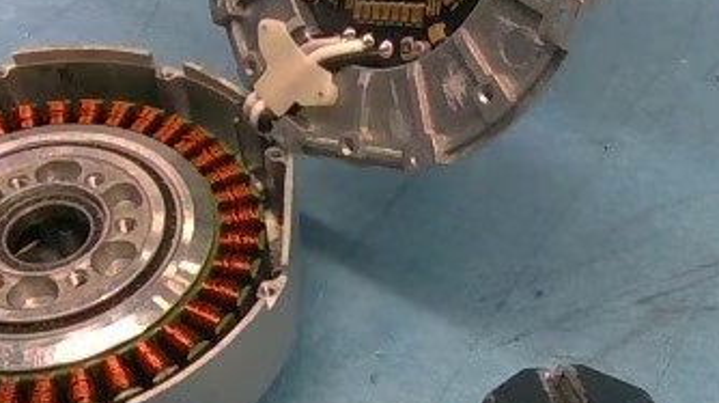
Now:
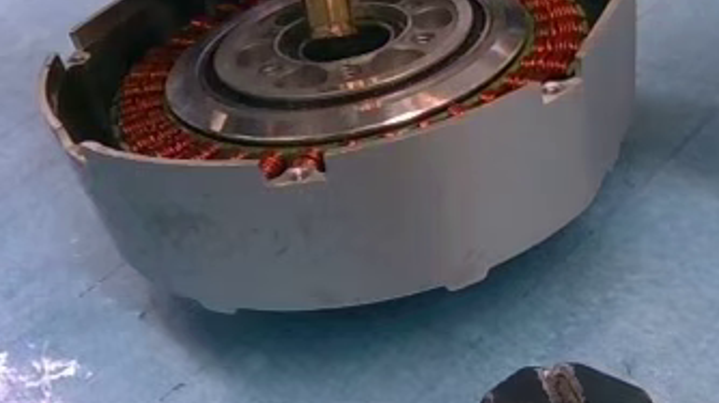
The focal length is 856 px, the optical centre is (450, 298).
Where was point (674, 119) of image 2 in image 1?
[336, 240]
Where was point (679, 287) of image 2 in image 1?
out of view
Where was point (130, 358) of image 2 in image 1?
out of view
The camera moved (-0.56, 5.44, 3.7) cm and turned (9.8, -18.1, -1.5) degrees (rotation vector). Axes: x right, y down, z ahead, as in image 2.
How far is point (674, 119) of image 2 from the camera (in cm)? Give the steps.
Same point in image 1: (336, 240)
Lens distortion: small
Corrected for the turn = (336, 240) rotated by (-9.8, 18.1, 1.5) degrees = (609, 389)
Parallax in y = 389 - 119 = 270 px
Pixels from centre = 389 - 298 = 91 px
Depth = (focal length · move down - pixels from centre · move ahead) / parallax = (856 · 5.44 - 91 · 3.7) / 270 = (4656.64 - 336.7) / 270 = 4319.94 / 270 = 16.0 cm
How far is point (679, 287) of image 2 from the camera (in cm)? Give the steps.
Same point in image 1: out of view, so can't triangulate
Depth by eye ≈ 13.0 cm
